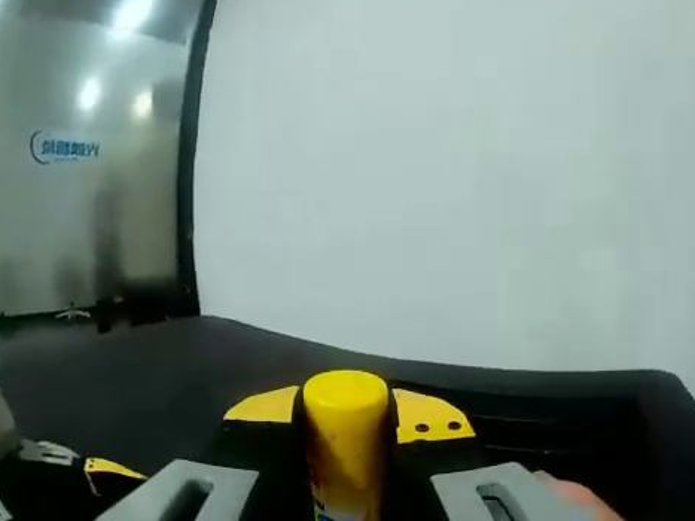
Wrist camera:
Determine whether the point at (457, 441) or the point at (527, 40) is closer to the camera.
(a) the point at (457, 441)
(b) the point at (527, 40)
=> (a)
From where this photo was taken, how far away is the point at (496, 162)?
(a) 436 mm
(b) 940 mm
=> (a)
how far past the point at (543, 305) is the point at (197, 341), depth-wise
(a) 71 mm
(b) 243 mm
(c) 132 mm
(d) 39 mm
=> (b)
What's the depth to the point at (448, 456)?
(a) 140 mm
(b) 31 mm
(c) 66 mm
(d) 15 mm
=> (c)
